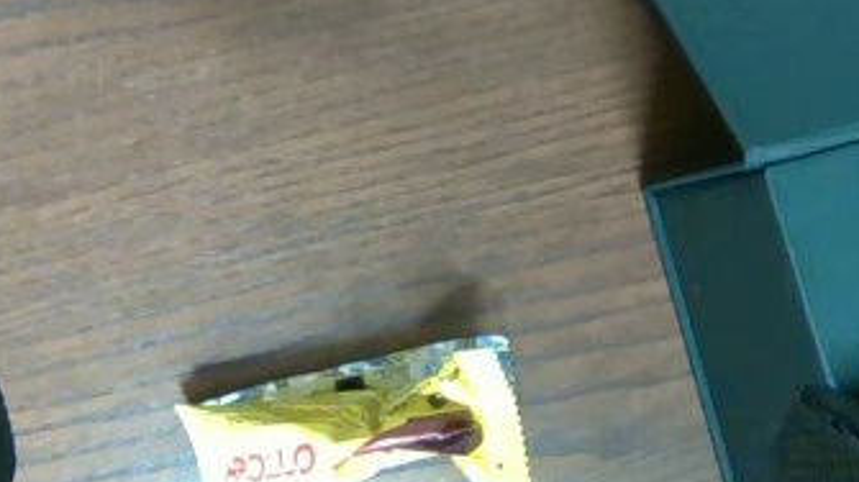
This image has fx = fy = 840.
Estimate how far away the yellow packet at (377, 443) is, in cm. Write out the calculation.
True size ≈ 10.5 cm
Edges: (200, 471), (520, 421)
Size in pixels = √((520 − 200)² + (471 − 421)²) = 324 px
Depth = focal length × true size ÷ size in pixels = 840 × 10.5 ÷ 324 = 27.2 cm
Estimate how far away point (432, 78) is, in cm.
30.6
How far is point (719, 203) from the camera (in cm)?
25.7
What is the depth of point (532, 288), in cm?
29.7
